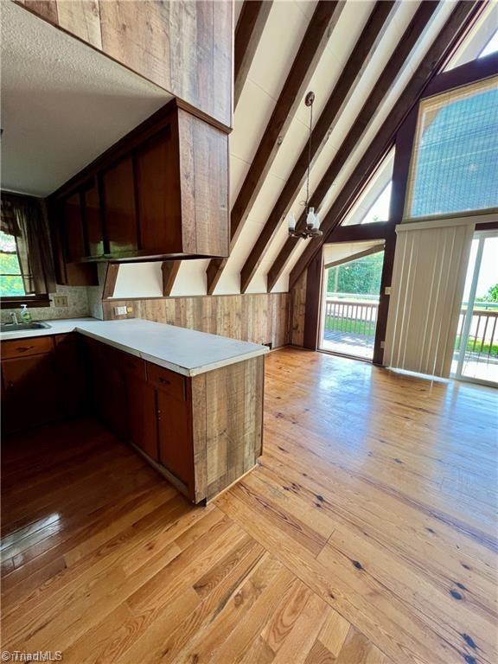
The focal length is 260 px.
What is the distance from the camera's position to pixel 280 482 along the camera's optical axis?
1.88 meters

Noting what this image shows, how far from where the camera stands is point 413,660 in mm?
985

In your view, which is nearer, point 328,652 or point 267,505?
point 328,652

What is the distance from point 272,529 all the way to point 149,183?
2.21 m

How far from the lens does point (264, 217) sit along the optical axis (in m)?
3.63

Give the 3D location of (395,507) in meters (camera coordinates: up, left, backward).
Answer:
(-1.12, -0.93, -1.67)

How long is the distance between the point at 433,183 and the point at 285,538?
14.8 feet

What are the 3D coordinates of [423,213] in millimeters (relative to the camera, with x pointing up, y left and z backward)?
(1682, -2483, -3738)

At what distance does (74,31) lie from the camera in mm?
997

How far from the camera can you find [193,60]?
4.40 ft

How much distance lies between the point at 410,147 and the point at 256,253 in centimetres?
260

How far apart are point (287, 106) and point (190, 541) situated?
3.49 m

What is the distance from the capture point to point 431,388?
3514 millimetres

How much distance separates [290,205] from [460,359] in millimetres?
3210

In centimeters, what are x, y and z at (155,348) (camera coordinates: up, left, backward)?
(-11, 62, -174)

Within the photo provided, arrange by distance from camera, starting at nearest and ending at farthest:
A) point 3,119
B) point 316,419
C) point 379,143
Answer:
1. point 3,119
2. point 316,419
3. point 379,143

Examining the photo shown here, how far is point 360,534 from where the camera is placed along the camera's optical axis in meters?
1.49

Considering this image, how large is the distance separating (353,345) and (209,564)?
5054 mm

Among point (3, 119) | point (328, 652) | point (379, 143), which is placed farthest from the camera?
point (379, 143)

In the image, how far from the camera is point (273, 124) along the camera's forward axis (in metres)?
2.60

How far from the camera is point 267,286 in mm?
4973

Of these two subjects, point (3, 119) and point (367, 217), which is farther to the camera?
point (367, 217)
